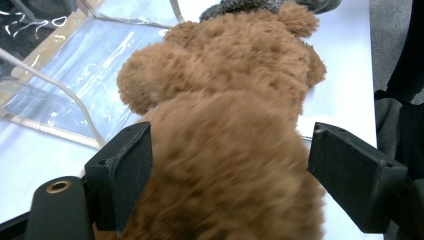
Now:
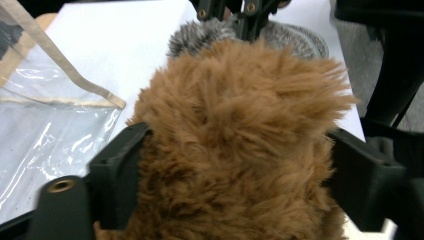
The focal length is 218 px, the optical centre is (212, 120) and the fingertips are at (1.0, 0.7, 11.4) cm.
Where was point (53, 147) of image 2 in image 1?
[133, 48]
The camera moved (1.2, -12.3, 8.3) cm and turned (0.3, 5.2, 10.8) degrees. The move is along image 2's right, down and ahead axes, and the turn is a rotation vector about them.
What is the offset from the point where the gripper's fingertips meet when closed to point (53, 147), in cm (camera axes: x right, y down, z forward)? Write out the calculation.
Same point in image 1: (133, 48)
Lens distortion: small
Without the rotation = (133, 48) rotated by (-0.3, -5.2, -10.8) degrees = (97, 65)
Parallax in y = 65 - 147 = -82 px
Pixels from centre = 65 - 120 = -55 px
Depth = (focal length * move down - pixels from centre * move ahead) / parallax = (218 * (-12.3) - (-55) * 8.3) / (-82) = (-2681.4 - (-456.5)) / (-82) = -2224.9 / (-82) = 27.1 cm
Right of the camera ≈ -20.0 cm
Down from the camera ≈ 3.4 cm
From the fingertips = (right, down, depth) - fingertips = (-20.0, 3.4, 27.1) - (1.0, 0.7, 11.4) = (-21.0, 2.7, 15.7) cm
Between the fingers? no
